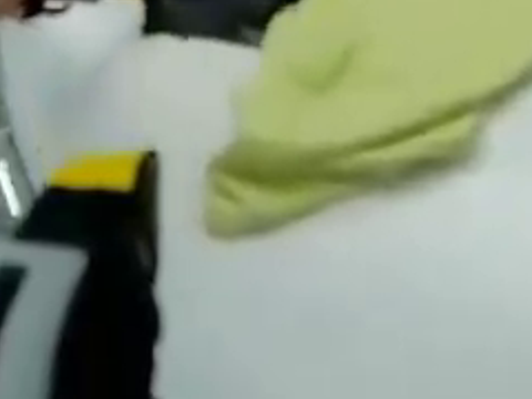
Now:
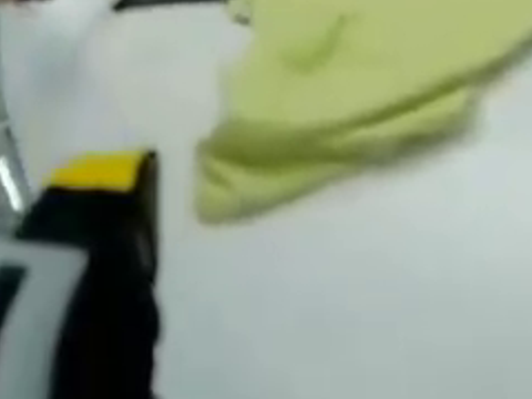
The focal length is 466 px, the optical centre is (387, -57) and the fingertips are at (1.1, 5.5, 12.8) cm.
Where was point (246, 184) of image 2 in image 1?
[256, 201]
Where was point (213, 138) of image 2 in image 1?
[226, 156]
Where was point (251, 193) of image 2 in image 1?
[261, 210]
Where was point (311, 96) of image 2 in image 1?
[323, 117]
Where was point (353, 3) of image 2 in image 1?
[365, 25]
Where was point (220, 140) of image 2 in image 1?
[232, 158]
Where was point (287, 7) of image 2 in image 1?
[299, 29]
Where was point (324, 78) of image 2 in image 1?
[336, 99]
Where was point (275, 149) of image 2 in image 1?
[286, 168]
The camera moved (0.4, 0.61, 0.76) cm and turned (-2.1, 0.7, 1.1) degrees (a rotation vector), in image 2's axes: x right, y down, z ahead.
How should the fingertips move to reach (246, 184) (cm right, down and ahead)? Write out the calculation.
Match in image 1: (256, 201)
Lens distortion: too large to triangulate
Depth ≈ 23.3 cm
Right of the camera ≈ -8.1 cm
Down from the camera ≈ 13.8 cm
Offset = (right, down, depth) − fingertips = (-8.1, 13.8, 23.3) − (1.1, 5.5, 12.8) = (-9.2, 8.3, 10.5) cm
If I closed now, would that point be between the fingertips? no
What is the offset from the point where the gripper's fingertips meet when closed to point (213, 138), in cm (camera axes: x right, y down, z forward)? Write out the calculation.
Match in image 1: (226, 156)
Lens distortion: large, but it has little effect on this depth
Without the rotation = (226, 156) rotated by (2.1, -0.7, -1.1) degrees = (226, 140)
Parallax in x = 226 − 213 = 13 px
Pixels from centre = 226 − 387 = -161 px
Depth = (focal length × move right − pixels from centre × move ahead) / parallax = (466 × 0.4 − (-161) × 0.76) / 13 = (186.4 − (-122.36)) / 13 = 308.76 / 13 = 23.8 cm
Right of the camera ≈ -9.9 cm
Down from the camera ≈ 11.2 cm
Offset = (right, down, depth) − fingertips = (-9.9, 11.2, 23.8) − (1.1, 5.5, 12.8) = (-11.0, 5.7, 11.0) cm
If I closed now, would that point be between the fingertips? no
